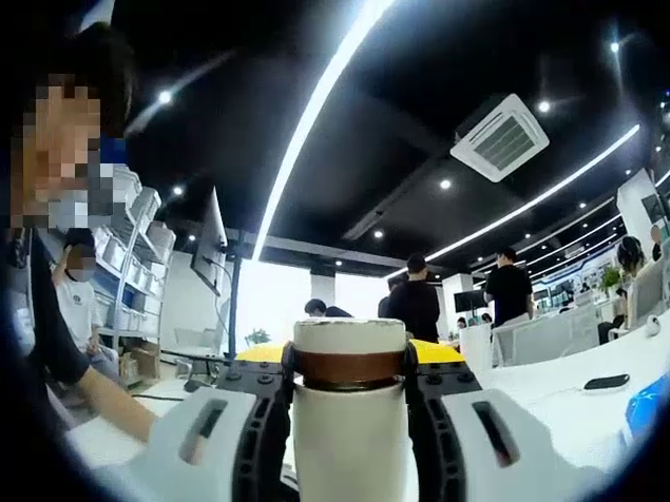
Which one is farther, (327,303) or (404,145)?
(327,303)

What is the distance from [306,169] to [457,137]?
1.79 metres

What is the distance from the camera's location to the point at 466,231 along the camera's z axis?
3.72 meters

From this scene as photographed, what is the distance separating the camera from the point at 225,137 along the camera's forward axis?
2.06 meters

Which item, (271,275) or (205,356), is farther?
(271,275)

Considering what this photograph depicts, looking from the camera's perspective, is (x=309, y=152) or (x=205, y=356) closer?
(x=205, y=356)

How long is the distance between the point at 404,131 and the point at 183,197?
3.35 metres

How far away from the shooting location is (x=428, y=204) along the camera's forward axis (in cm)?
310.1

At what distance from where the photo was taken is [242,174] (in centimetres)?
261.2

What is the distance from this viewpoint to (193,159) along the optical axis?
228.8cm

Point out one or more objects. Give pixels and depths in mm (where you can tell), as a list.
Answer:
- brown band [349,369]
- dark phone [608,383]
- cup lid [349,336]: 90 mm

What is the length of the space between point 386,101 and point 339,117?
497 mm

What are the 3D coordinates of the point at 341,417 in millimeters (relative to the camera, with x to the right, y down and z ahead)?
(2, 76, 81)

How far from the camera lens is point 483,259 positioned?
4752mm

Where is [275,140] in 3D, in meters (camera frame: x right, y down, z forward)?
(-0.660, -1.200, 2.171)

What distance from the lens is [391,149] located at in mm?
2258

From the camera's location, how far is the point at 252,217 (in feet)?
11.33

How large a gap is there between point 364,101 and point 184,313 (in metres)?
4.22
